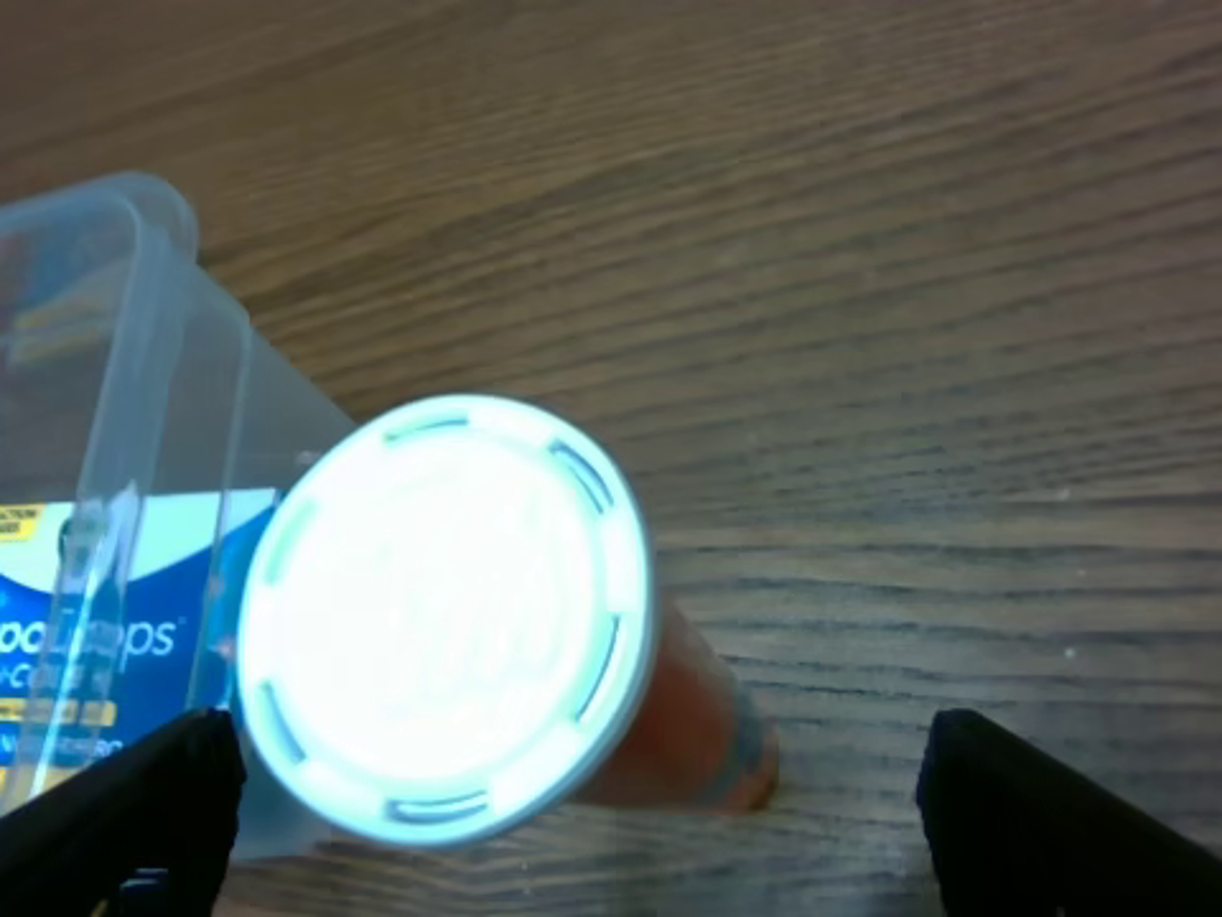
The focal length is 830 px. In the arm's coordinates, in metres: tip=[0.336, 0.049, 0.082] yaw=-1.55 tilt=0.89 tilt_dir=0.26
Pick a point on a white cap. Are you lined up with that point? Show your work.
White cap: pixel (449, 645)
Going straight down, the gripper lands at: (565, 758)
Gap right in the image ≈ 0.003 m
Gap up in the image ≈ 0.005 m
Image right, in the arm's axes = (cos(yaw), sin(yaw)) = (cos(-1.55), sin(-1.55)) = (0.021, -1.000)
Image up, in the arm's axes = (-sin(yaw), cos(yaw)) = (1.000, 0.021)
Move = gap right * image right + gap up * image up = 0.003 * (0.021, -1.000) + 0.005 * (1.000, 0.021) = (0.005, -0.003) m
Target = tip + move = (0.336, 0.049) + (0.005, -0.003) = (0.341, 0.046) m
Distance to move = sqrt(0.005^2 + (-0.003)^2) = 0.006 m
Lined up (within 0.02 m)? 0.006 < 0.02, so yes
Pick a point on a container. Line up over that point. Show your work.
Container: pixel (19, 360)
Going straight down, the gripper lands at: (565, 758)
Gap right in the image ≈ -0.165 m
Gap up in the image ≈ 0.104 m
Image right, in the arm's axes = (cos(yaw), sin(yaw)) = (cos(-1.55), sin(-1.55)) = (0.021, -1.000)
Image up, in the arm's axes = (-sin(yaw), cos(yaw)) = (1.000, 0.021)
Move = gap right * image right + gap up * image up = -0.165 * (0.021, -1.000) + 0.104 * (1.000, 0.021) = (0.101, 0.167) m
Target = tip + move = (0.336, 0.049) + (0.101, 0.167) = (0.437, 0.216) m
Distance to move = sqrt(0.101^2 + 0.167^2) = 0.195 m
Lined up before the move (within 0.02 m)? 0.195 >= 0.02, so no
